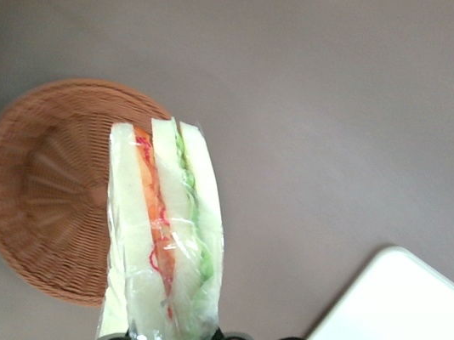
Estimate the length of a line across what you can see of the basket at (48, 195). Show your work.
Physical size ≈ 27.9 cm
Edge pixels: (23, 277), (95, 79)
Size in pixels = sqrt((95 - 23)^2 + (277 - 79)^2) = 211 px
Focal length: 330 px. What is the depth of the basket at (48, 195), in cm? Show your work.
Depth = focal length * physical size / size in pixels = 330 * 27.9 / 211 = 43.6 cm
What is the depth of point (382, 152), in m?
0.45
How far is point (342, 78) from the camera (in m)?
0.43
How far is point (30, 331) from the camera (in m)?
0.51
